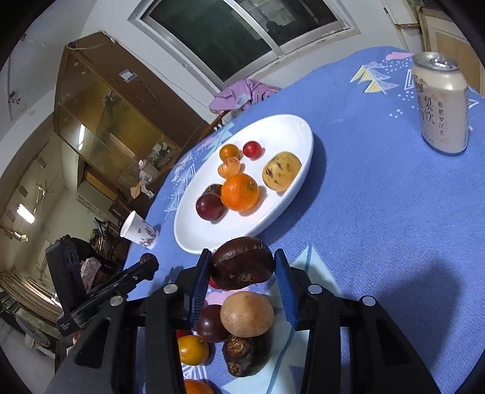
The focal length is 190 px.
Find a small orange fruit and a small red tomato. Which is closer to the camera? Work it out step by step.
Small orange fruit: at (239, 192), depth ≈ 21.2 cm
Small red tomato: at (251, 149), depth ≈ 29.1 cm
Compare the depths: 21.2 < 29.1
Closer to the camera: small orange fruit
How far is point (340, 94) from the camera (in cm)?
25.9
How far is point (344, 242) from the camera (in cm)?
14.3
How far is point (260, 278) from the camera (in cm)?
11.5
